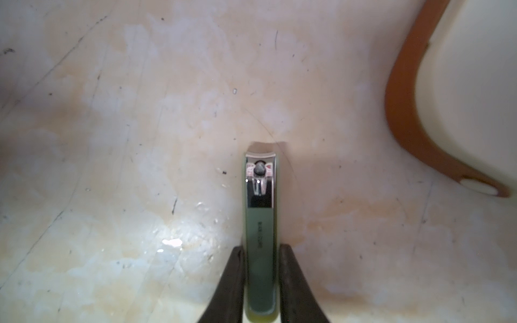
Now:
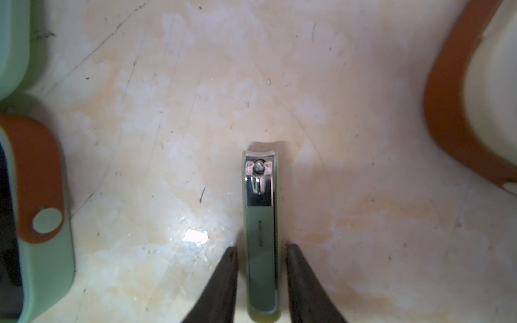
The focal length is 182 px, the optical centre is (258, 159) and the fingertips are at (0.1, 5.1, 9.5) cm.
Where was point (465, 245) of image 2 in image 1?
[431, 240]
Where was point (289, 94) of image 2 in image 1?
[255, 102]
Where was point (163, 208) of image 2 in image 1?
[135, 221]
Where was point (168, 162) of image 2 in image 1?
[138, 175]
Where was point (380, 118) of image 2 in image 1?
[344, 122]
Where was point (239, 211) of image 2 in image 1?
[212, 220]
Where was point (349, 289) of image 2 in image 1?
[323, 290]
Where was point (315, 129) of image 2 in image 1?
[283, 135]
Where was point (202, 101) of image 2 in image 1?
[169, 113]
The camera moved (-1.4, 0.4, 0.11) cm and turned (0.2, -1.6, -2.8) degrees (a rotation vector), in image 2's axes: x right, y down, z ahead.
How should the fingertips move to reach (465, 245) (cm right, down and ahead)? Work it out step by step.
Match in image 1: (431, 240)
Lens distortion: small
Without the rotation = (431, 240) rotated by (-0.2, 1.6, 2.8) degrees = (437, 252)
Parallax in x = 437 - 465 = -28 px
Pixels from centre = 437 - 258 = 179 px
Depth = (focal length · move right - pixels from centre · move ahead) / parallax = (182 · (-1.4) - 179 · 0.11) / (-28) = (-254.8 - 19.69) / (-28) = -274.49 / (-28) = 9.8 cm
Right of the camera ≈ 11.3 cm
Down from the camera ≈ 4.4 cm
From the fingertips = (right, down, depth) - fingertips = (11.3, 4.4, 9.8) - (0.1, 5.1, 9.5) = (11.2, -0.7, 0.3) cm
Between the fingers? no
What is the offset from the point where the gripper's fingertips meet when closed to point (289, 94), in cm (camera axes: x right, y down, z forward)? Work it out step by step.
Match in image 1: (255, 102)
Lens distortion: small
Without the rotation = (255, 102) rotated by (-0.2, 1.6, 2.8) degrees = (263, 103)
Parallax in x = 263 - 289 = -26 px
Pixels from centre = 263 - 258 = 5 px
Depth = (focal length · move right - pixels from centre · move ahead) / parallax = (182 · (-1.4) - 5 · 0.11) / (-26) = (-254.8 - 0.55) / (-26) = -255.35 / (-26) = 9.8 cm
Right of the camera ≈ 1.7 cm
Down from the camera ≈ -3.3 cm
From the fingertips = (right, down, depth) - fingertips = (1.7, -3.3, 9.8) - (0.1, 5.1, 9.5) = (1.6, -8.4, 0.3) cm
Between the fingers? no
